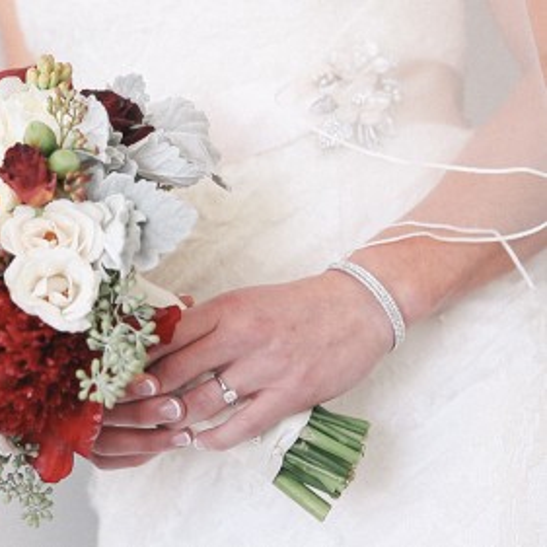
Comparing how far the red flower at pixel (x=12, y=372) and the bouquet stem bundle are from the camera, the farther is the bouquet stem bundle.
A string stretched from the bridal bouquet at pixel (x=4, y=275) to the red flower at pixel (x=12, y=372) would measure 4.9 centimeters.
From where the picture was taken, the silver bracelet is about 90.7 centimeters away.
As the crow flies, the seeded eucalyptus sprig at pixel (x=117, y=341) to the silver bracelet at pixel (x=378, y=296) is 18.2 centimeters.
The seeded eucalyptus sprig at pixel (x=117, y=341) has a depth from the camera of 80.3 centimeters.
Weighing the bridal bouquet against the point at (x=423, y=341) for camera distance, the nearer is the bridal bouquet.
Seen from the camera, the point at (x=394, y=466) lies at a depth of 94.7 centimeters.
